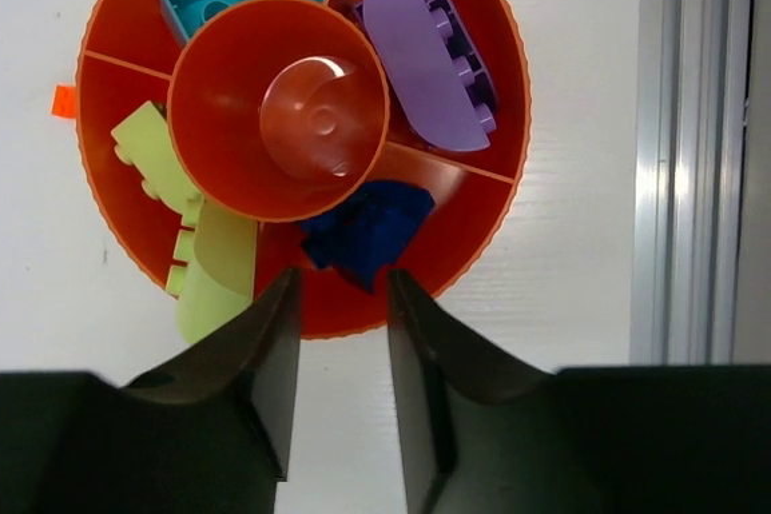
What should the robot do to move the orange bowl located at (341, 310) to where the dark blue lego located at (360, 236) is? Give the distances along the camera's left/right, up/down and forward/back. right 0.7 centimetres, then up 2.6 centimetres, then forward 1.4 centimetres
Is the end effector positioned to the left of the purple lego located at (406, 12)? yes
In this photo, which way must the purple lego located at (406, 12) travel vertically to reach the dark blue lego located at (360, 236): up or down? down
